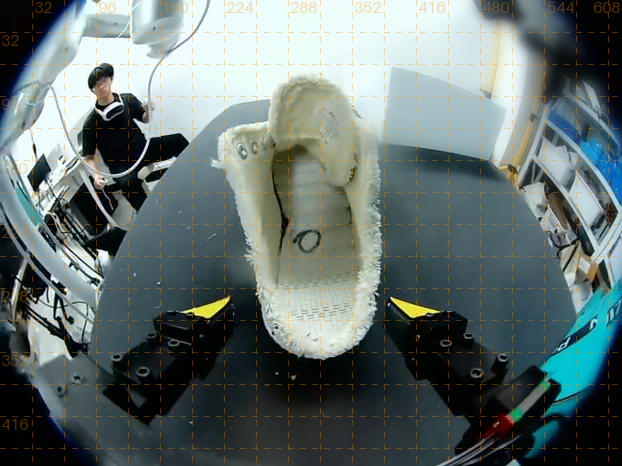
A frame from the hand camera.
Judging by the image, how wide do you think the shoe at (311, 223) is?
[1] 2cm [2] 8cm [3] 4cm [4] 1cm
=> [2]
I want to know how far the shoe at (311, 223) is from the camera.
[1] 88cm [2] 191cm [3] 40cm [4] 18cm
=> [4]
